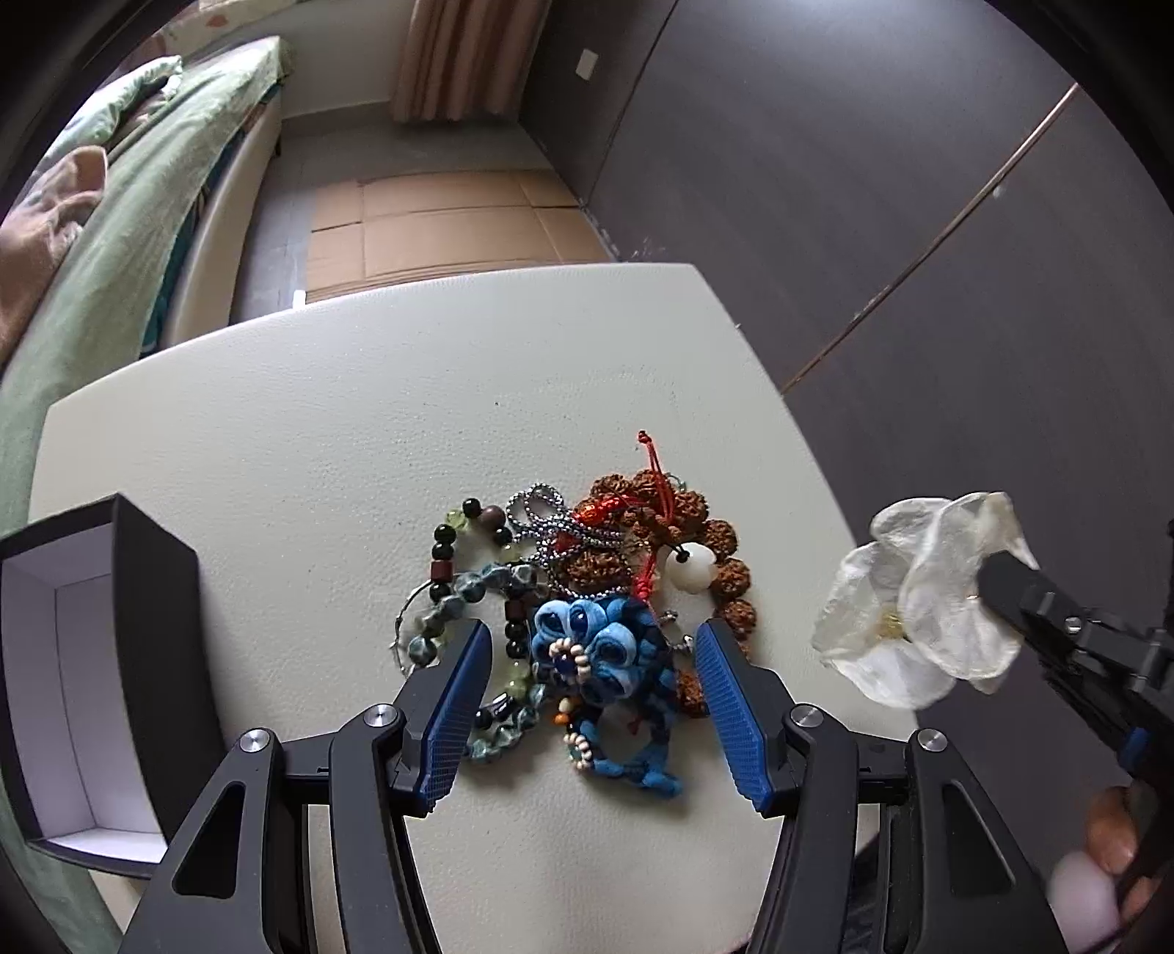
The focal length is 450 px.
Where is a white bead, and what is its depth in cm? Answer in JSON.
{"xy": [695, 574], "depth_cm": 15.7}
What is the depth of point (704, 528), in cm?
18.1
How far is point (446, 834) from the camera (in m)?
0.121
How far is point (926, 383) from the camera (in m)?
0.414
